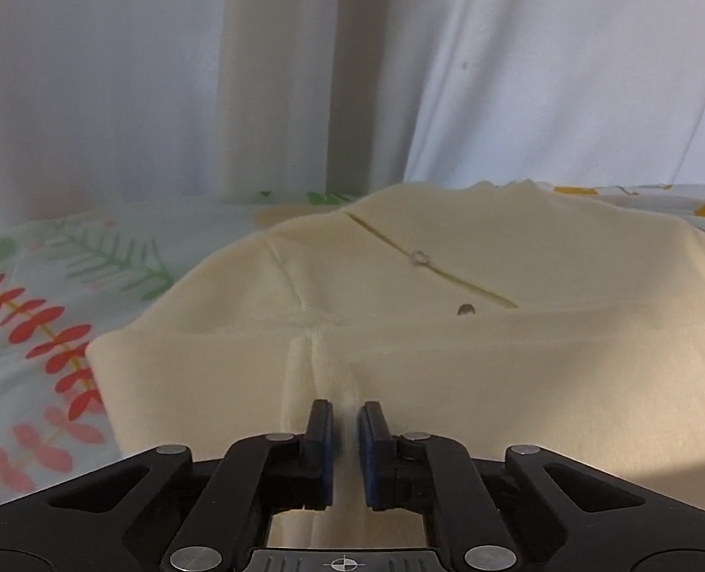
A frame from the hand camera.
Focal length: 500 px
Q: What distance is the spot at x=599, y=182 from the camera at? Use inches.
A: That's 17.8 inches.
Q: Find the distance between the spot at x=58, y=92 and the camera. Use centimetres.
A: Approximately 25.2 centimetres.
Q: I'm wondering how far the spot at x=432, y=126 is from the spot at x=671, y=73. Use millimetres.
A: It's about 259 millimetres.
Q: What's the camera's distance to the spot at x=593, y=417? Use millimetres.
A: Close to 173 millimetres.
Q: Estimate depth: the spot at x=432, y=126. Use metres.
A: I'd estimate 0.360 metres.
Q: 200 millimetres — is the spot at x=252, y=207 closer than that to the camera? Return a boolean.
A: False
